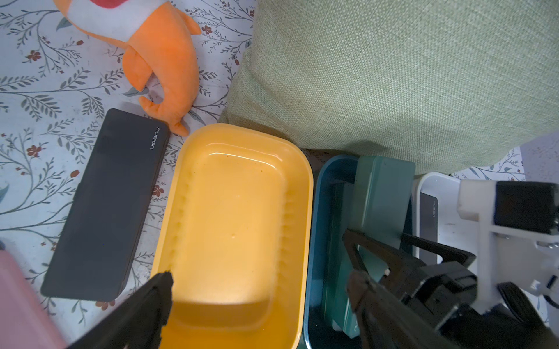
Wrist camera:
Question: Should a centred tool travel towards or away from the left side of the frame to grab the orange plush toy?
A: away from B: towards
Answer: B: towards

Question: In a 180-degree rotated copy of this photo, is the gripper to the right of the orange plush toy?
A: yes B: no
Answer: B: no

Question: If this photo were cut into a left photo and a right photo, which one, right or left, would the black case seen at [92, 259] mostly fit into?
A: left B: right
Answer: A: left

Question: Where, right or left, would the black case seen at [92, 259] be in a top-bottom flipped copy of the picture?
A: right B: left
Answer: B: left

